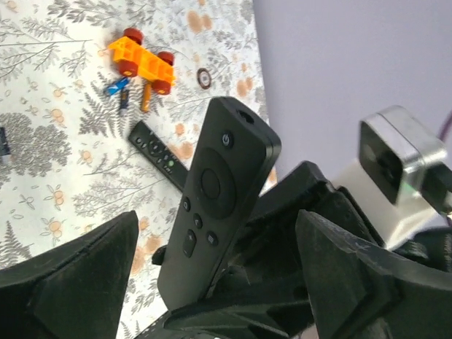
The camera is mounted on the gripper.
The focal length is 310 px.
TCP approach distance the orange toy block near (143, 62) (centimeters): 33
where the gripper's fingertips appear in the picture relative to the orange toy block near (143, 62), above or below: below
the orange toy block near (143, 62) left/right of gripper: left
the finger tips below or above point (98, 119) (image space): below
